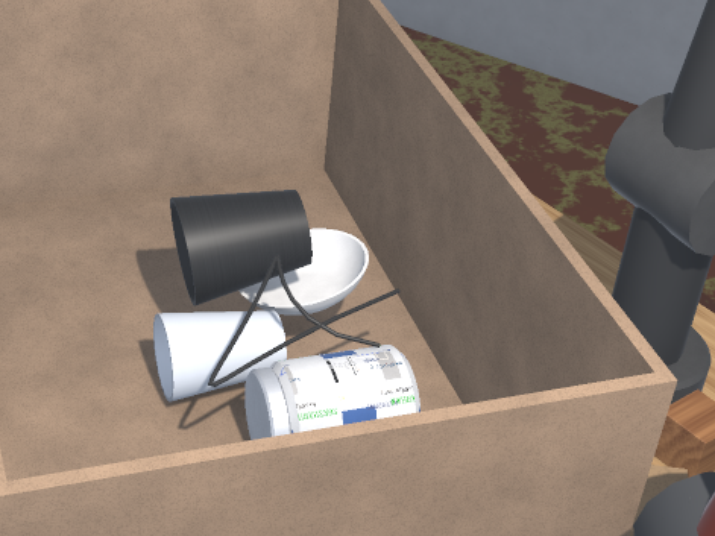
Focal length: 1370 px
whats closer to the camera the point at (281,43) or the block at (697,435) block at (697,435)
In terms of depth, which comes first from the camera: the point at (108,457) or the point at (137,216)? point at (108,457)
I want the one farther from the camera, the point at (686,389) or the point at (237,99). point at (237,99)
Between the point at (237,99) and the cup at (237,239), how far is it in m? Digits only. 0.27
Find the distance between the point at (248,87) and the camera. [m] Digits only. 1.29
